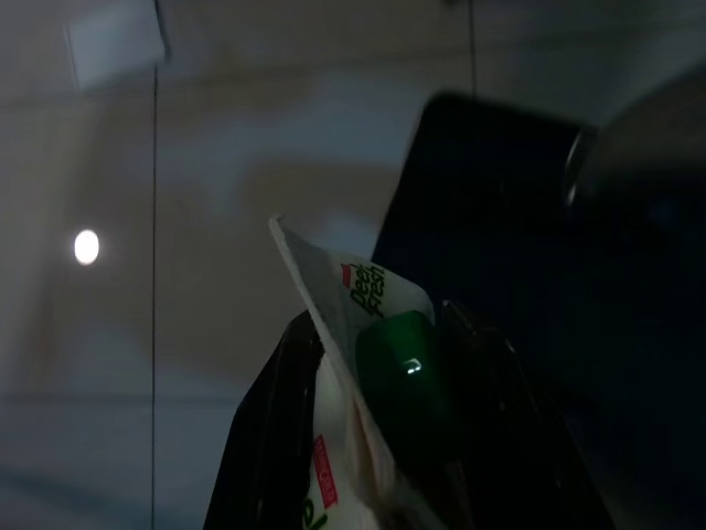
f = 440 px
depth of the spot at (350,502) (inches): 3
depth of the spot at (472,84) (inches): 30
depth of the spot at (57,65) (inches): 35
